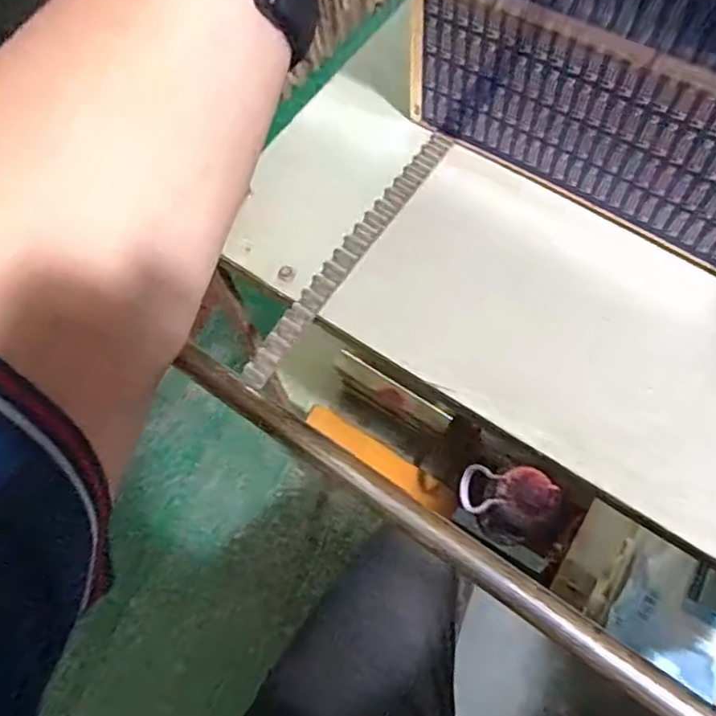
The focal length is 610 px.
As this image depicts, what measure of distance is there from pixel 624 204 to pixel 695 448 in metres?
0.182

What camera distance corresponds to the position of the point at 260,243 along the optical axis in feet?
1.578

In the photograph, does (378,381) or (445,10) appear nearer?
(445,10)

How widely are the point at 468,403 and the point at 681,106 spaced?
23.0cm

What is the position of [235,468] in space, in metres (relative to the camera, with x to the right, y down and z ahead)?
(-0.241, 0.216, 1.258)

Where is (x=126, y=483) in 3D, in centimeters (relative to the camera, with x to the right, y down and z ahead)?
(-45.1, 24.0, 125.5)

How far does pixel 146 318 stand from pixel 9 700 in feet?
0.417

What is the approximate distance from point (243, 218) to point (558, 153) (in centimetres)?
24.7

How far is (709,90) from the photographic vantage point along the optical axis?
0.324 metres

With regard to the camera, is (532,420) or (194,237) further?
(532,420)

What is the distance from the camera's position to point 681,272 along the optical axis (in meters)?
0.446

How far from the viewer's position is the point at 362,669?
57.7 cm

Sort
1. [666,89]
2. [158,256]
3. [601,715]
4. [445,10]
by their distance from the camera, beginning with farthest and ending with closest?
[601,715], [445,10], [666,89], [158,256]

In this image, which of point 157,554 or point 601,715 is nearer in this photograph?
point 601,715

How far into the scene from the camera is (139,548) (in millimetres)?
1206

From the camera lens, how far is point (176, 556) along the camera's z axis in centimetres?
117.7

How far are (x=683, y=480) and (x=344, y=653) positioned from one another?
36.4cm

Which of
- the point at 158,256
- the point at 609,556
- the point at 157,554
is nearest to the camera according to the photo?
the point at 158,256

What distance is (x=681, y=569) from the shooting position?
495mm

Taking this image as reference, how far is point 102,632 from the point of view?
1.148 metres

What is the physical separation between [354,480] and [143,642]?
1095 mm

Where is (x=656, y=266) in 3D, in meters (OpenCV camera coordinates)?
(0.231, -0.072, 0.450)

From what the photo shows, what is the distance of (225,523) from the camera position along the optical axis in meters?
1.209
